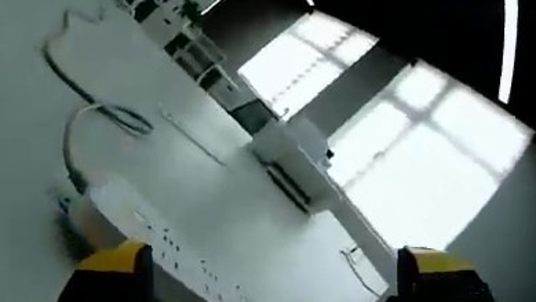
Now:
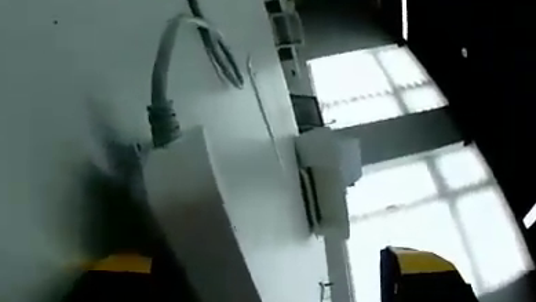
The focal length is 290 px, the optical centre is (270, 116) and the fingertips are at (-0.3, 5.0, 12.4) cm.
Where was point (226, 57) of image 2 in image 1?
[135, 118]
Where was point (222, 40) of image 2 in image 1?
[124, 107]
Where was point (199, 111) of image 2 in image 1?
[116, 171]
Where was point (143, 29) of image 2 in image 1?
[47, 131]
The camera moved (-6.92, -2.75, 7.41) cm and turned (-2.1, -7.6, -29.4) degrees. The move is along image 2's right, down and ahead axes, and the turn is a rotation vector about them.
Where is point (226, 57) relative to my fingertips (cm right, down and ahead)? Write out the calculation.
Match in image 1: (135, 118)
Lens distortion: too large to triangulate
Estimated depth ≈ 34.0 cm
Right of the camera ≈ -5.3 cm
Down from the camera ≈ -7.0 cm
Offset = (right, down, depth) − fingertips = (-5.3, -7.0, 34.0) − (-0.3, 5.0, 12.4) = (-5.0, -12.0, 21.6) cm
If I closed now, would that point be between the fingertips? no
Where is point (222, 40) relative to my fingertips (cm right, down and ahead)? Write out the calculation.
Match in image 1: (124, 107)
Lens distortion: too large to triangulate
Estimated depth ≈ 32.2 cm
Right of the camera ≈ -5.5 cm
Down from the camera ≈ -8.6 cm
Offset = (right, down, depth) − fingertips = (-5.5, -8.6, 32.2) − (-0.3, 5.0, 12.4) = (-5.2, -13.6, 19.8) cm
If I closed now, would that point be between the fingertips? no
